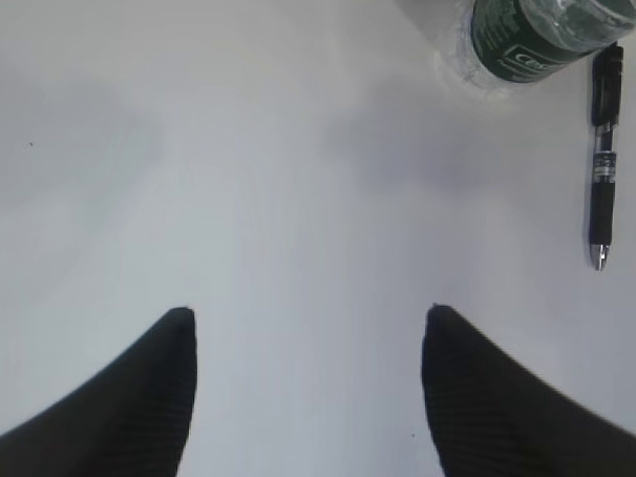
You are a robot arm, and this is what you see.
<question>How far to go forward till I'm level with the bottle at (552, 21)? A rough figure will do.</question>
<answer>~15 centimeters</answer>
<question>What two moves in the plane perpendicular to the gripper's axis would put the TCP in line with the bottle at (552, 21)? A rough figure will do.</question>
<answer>right by 11 centimeters; up by 7 centimeters</answer>
